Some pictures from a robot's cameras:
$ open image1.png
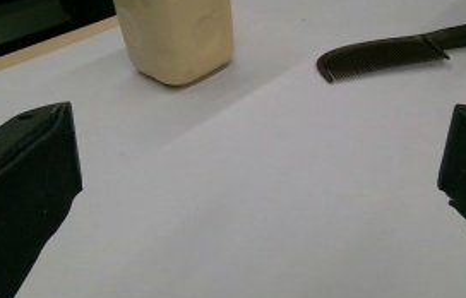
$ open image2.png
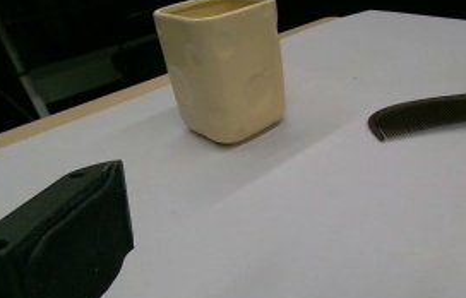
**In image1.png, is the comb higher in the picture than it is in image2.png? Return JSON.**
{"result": "yes"}

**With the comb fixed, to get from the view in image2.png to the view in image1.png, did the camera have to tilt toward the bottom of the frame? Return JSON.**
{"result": "yes"}

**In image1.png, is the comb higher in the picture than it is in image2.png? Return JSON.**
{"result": "yes"}

